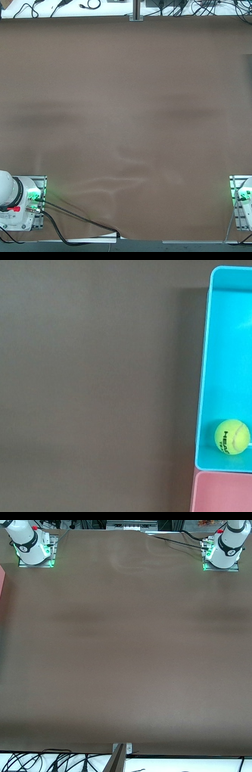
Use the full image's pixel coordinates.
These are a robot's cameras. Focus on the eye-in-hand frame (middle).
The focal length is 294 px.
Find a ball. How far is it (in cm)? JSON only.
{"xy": [231, 436], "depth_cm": 54.7}
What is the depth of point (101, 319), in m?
0.54
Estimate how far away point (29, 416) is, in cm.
58.9
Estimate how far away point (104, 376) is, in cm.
56.5
